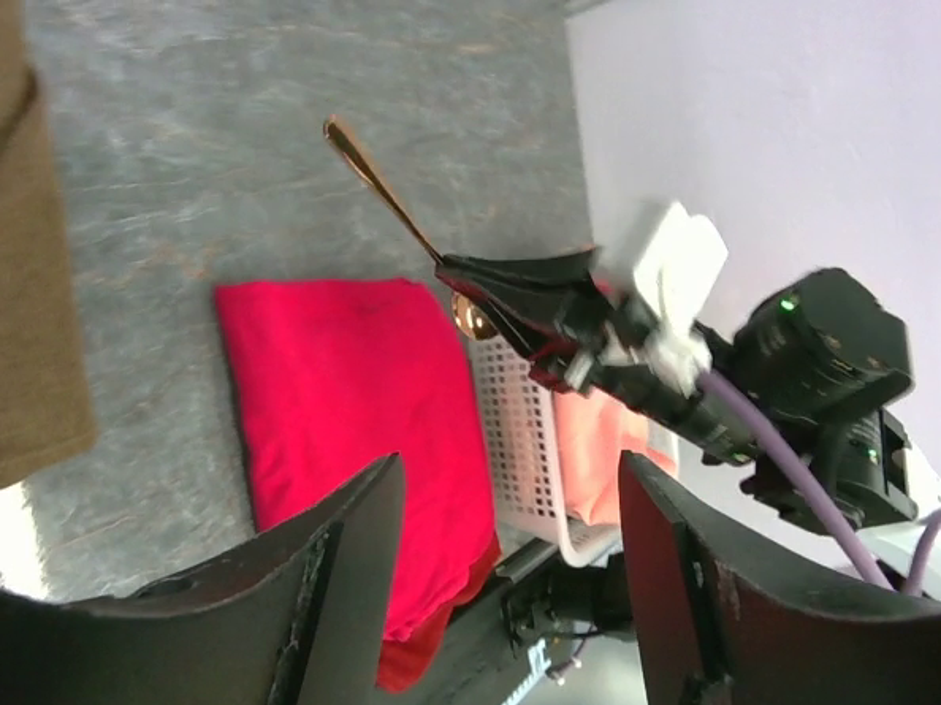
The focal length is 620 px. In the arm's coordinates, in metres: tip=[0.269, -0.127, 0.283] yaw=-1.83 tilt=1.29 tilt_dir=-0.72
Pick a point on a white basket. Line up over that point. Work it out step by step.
White basket: pixel (515, 404)
Where the gripper would land: (34, 472)
Gap right in the image ≈ 0.355 m
Gap up in the image ≈ 0.067 m
Image right, in the arm's axes = (cos(yaw), sin(yaw)) = (cos(-1.83), sin(-1.83)) = (-0.256, -0.967)
Image up, in the arm's axes = (-sin(yaw), cos(yaw)) = (0.967, -0.256)
Move = gap right × image right + gap up × image up = 0.355 × (-0.256, -0.967) + 0.067 × (0.967, -0.256) = (-0.026, -0.360) m
Goal = tip + move = (0.269, -0.127) + (-0.026, -0.360) = (0.243, -0.487) m
Length of the move = √((-0.026)² + (-0.360)²) = 0.361 m
Already lined up (within 0.02 m)? 0.361 ≥ 0.02, so no
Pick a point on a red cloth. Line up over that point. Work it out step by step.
Red cloth: pixel (350, 371)
Where the gripper would land: (34, 472)
Gap right in the image ≈ 0.179 m
Gap up in the image ≈ 0.075 m
Image right, in the arm's axes = (cos(yaw), sin(yaw)) = (cos(-1.83), sin(-1.83)) = (-0.256, -0.967)
Image up, in the arm's axes = (-sin(yaw), cos(yaw)) = (0.967, -0.256)
Move = gap right × image right + gap up × image up = 0.179 × (-0.256, -0.967) + 0.075 × (0.967, -0.256) = (0.027, -0.192) m
Goal = tip + move = (0.269, -0.127) + (0.027, -0.192) = (0.296, -0.319) m
Length of the move = √(0.027² + (-0.192)²) = 0.194 m
Already lined up (within 0.02 m)? 0.194 ≥ 0.02, so no
